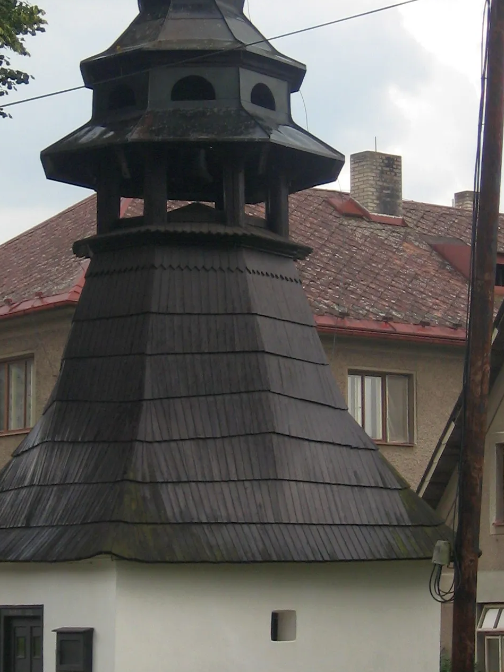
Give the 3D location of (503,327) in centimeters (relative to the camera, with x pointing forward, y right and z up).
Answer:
(2928, 412, 15)

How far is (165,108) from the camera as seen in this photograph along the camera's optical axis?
21635mm

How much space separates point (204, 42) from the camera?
2172cm

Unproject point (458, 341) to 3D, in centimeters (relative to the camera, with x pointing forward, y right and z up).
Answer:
(3388, 391, -9)

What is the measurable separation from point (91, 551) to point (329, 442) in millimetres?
3580

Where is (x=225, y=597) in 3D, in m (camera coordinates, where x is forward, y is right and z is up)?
(19.49, -0.29, -2.84)

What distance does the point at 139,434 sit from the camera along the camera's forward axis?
65.8 feet

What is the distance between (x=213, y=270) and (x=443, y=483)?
411 inches

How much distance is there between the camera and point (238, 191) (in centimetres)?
2166

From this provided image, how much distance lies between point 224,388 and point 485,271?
15.1ft

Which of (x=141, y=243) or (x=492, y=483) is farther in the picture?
(x=492, y=483)

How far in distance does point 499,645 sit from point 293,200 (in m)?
12.1

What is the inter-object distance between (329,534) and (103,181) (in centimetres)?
566

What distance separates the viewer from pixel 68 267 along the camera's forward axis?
107 ft

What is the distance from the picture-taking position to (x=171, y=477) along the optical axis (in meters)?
19.8

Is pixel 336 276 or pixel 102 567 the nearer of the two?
pixel 102 567

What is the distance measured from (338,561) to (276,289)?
3.70 metres

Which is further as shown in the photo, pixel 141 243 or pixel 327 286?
pixel 327 286

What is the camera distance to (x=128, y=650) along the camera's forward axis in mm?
18938

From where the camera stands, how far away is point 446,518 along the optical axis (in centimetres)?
3034

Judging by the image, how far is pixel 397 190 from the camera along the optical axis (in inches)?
1603
